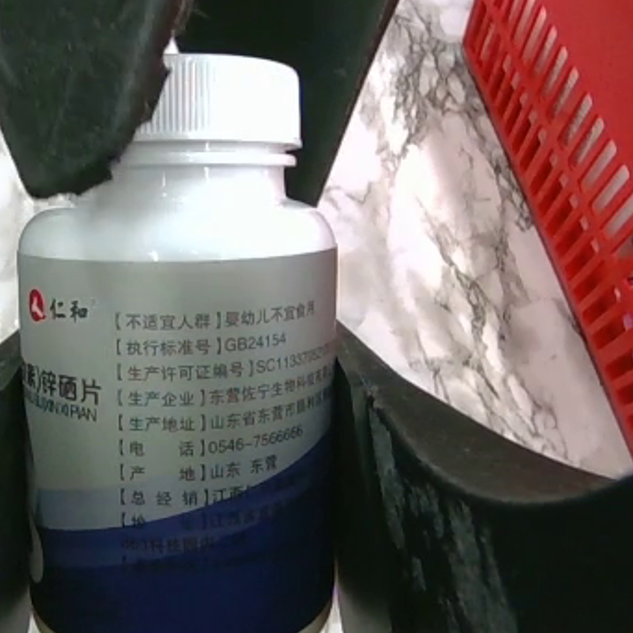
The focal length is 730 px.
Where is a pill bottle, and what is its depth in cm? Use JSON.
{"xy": [177, 297], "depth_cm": 9.5}
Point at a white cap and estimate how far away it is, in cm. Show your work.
Location: (218, 97)
Edge pixels: (217, 140), (221, 57)
Size in the image = sqrt((221 - 217)^2 + (140 - 57)^2) = 83 px
Physical size: about 1.2 cm
Depth = focal length * physical size / size in the image = 730 * 1.2 / 83 = 10.6 cm
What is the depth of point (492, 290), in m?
0.440
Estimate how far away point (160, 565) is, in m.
0.096
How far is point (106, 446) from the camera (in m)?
0.097
